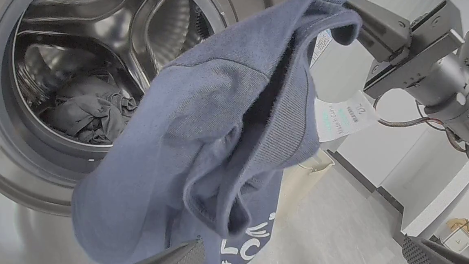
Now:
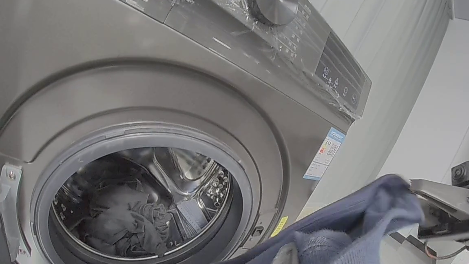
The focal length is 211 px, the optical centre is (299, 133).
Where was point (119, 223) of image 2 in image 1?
[83, 108]
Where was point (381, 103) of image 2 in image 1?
hidden
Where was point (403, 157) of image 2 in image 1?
[385, 109]
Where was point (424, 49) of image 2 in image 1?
[424, 4]
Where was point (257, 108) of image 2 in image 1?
out of view
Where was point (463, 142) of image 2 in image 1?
hidden
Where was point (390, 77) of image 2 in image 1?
hidden
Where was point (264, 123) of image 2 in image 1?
out of view
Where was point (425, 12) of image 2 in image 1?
out of view
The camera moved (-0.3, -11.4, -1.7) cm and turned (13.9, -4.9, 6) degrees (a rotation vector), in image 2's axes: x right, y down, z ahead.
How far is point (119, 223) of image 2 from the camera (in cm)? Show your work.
Same point in image 1: (83, 108)
Lens distortion: too large to triangulate
Depth by eye: about 32.1 cm
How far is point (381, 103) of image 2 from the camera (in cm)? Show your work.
Same point in image 1: hidden, so can't triangulate
Depth by eye: about 172.6 cm
